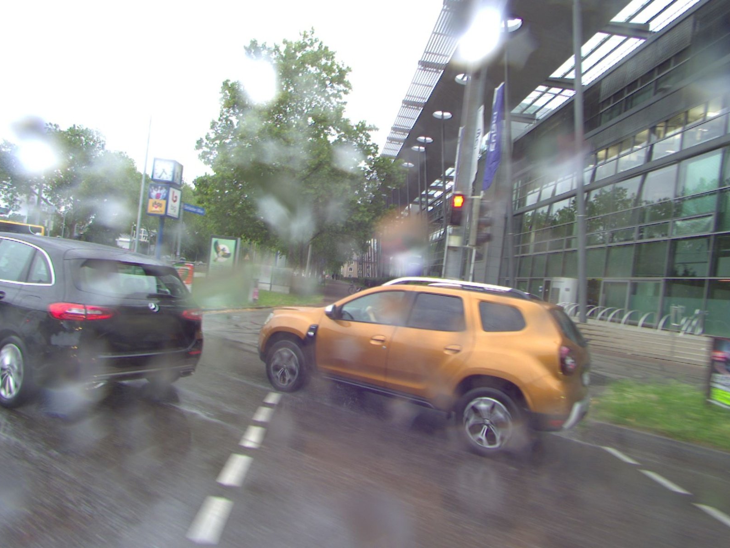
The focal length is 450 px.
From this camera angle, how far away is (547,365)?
4272mm

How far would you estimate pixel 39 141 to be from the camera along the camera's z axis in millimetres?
56699

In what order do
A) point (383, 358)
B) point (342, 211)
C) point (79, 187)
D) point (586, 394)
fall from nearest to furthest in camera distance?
point (586, 394), point (383, 358), point (342, 211), point (79, 187)

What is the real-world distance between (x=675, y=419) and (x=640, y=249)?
23192mm

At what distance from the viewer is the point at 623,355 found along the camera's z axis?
15.1m

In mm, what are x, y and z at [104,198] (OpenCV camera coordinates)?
(-33165, -9184, 56969)

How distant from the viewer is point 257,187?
93.9 ft

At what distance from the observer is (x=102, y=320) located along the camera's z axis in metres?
3.77

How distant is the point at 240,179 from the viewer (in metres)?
30.4

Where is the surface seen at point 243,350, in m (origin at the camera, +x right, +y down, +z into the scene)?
(-2.30, 1.41, 8.50)

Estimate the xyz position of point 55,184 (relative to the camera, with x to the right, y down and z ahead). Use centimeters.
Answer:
(-3979, -1107, 5750)

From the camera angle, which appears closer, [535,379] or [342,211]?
[535,379]

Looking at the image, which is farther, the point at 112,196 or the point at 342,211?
the point at 112,196

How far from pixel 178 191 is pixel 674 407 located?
63.9 ft

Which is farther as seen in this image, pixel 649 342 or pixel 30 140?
pixel 30 140

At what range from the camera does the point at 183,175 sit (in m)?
20.7

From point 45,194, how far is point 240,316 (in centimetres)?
6311

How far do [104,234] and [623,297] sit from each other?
7174cm

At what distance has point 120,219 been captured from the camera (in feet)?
246

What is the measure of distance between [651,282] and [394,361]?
24.5m

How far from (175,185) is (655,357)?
19914mm

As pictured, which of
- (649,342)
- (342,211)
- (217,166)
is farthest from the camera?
(217,166)

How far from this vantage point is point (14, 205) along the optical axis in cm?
5454
